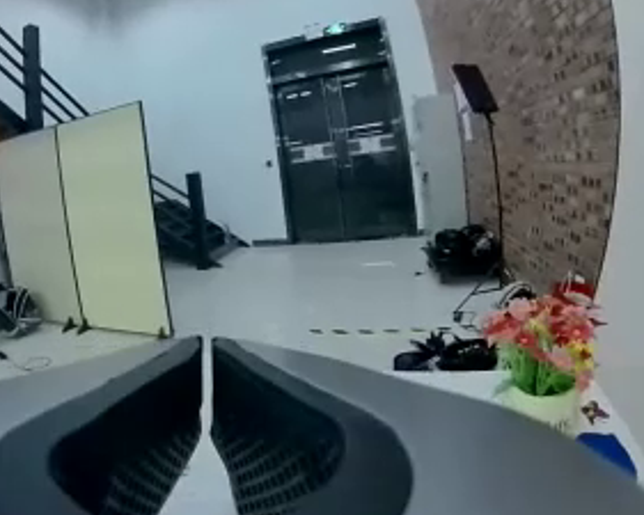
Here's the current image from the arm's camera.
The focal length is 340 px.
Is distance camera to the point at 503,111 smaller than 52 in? no
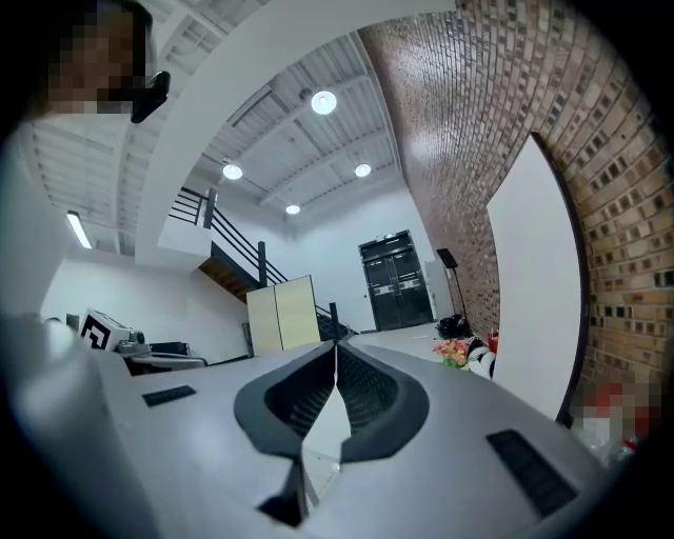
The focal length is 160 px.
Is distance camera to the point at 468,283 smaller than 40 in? no
